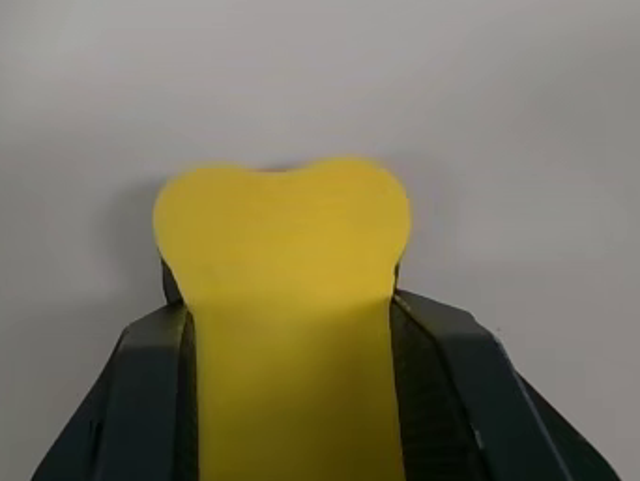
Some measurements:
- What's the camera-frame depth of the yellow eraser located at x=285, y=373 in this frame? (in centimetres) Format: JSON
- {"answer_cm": 9}
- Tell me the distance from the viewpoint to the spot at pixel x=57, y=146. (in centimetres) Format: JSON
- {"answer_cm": 12}
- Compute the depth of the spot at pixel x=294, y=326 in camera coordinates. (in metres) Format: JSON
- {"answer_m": 0.09}
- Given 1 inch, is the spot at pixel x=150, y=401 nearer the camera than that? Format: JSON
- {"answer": false}
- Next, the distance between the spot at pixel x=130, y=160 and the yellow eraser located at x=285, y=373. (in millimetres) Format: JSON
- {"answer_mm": 51}
